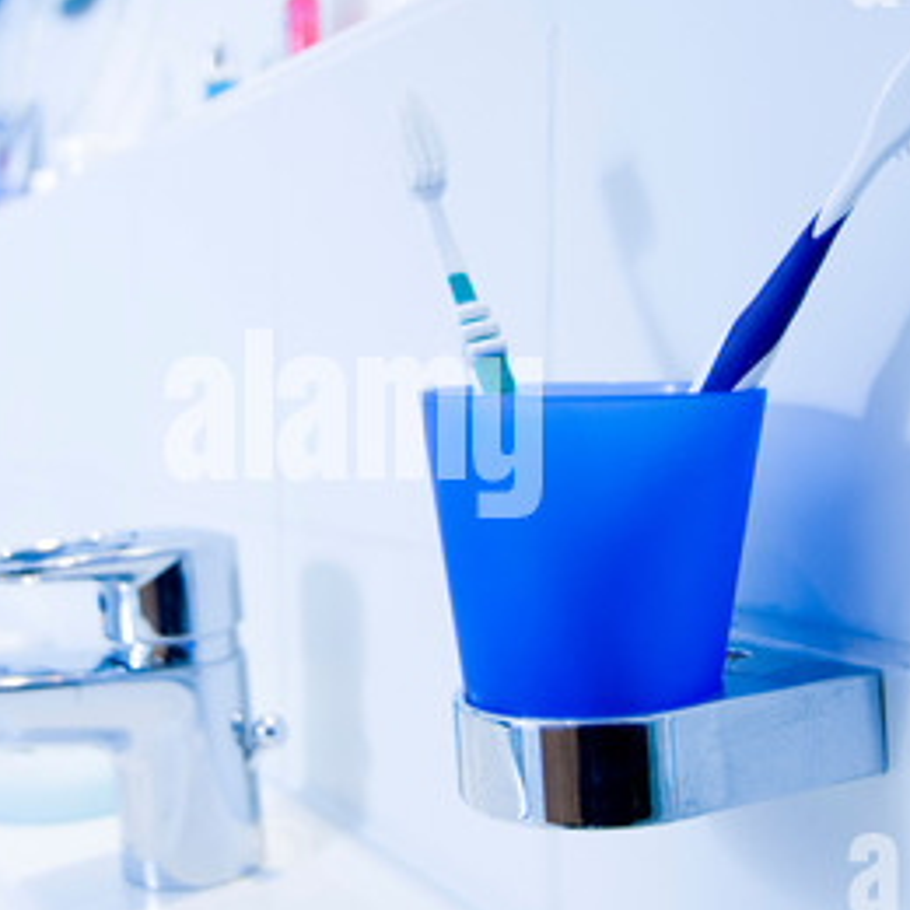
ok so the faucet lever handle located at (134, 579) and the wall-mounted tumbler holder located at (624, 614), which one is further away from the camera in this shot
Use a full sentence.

Comparing how far the faucet lever handle located at (134, 579) and the wall-mounted tumbler holder located at (624, 614) are from the camera, the farther is the faucet lever handle.

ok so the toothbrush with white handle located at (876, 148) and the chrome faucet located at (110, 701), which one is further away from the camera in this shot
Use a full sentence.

Comparing how far the toothbrush with white handle located at (876, 148) and the chrome faucet located at (110, 701) are from the camera, the farther is the chrome faucet.

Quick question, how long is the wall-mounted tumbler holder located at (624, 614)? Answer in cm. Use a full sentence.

In real life, the wall-mounted tumbler holder located at (624, 614) is about 11.4 cm long.

